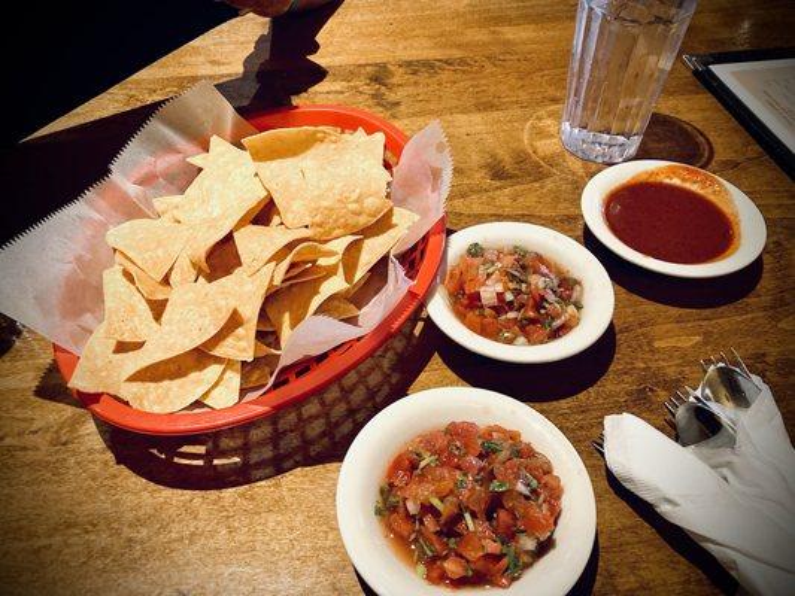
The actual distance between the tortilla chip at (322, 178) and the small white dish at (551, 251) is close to 14.3 cm.
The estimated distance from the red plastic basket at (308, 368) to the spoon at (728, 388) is 21.7 cm.
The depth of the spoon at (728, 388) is 35.6 cm.
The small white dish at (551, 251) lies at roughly 41.2 cm from the camera.
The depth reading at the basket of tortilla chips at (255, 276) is 38.1 cm.
